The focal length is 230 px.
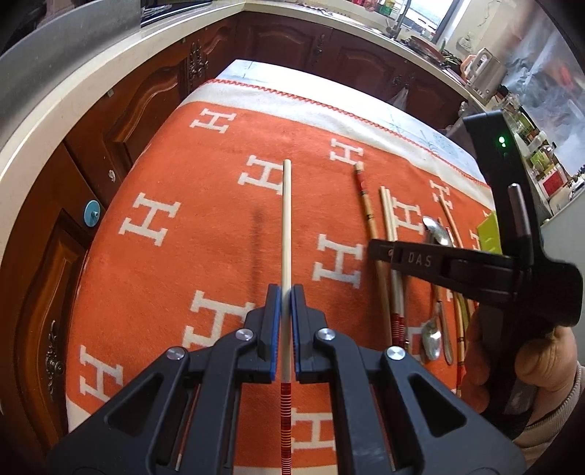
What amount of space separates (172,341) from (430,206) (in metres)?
0.334

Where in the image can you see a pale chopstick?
[286,219]

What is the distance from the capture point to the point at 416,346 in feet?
0.567

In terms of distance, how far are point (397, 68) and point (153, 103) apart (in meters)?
0.924

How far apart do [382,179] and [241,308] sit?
227 millimetres

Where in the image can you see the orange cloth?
[182, 255]

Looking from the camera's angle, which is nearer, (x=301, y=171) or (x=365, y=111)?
(x=301, y=171)

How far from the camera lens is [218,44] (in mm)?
496

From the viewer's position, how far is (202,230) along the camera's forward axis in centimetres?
18.1

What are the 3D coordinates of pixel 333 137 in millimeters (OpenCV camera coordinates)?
(63, -124, 281)

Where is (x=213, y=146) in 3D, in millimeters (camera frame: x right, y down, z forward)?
(-79, -91, 226)

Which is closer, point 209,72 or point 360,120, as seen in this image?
point 360,120

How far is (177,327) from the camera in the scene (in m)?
0.141

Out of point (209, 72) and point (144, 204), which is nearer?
point (144, 204)

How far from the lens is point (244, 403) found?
126 millimetres

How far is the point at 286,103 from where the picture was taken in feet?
0.974

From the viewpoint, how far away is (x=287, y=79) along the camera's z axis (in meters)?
0.351

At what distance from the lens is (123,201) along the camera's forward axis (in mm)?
173

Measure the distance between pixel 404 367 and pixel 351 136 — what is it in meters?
0.300
